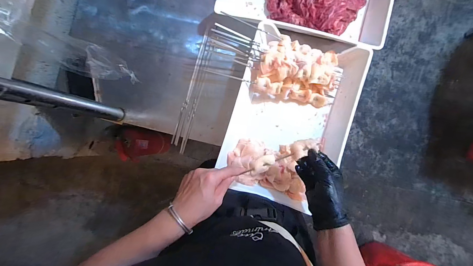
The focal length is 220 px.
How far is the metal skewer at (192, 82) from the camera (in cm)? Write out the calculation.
Endpoints: (207, 35), (174, 144)
Real span ≈ 29.1 cm
Apparent span = √((207 − 174)² + (144 − 35)²) = 114 px
Distance from the camera = focal length × real span / apparent span = 220 × 29.1 / 114 = 56.2 cm
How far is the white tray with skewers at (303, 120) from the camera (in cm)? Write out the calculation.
Endpoints: (357, 46), (305, 214)
Real span ≈ 40.9 cm
Apparent span = √((357 − 305)² + (214 − 46)²) = 176 px
Distance from the camera = focal length × real span / apparent span = 220 × 40.9 / 176 = 51.1 cm
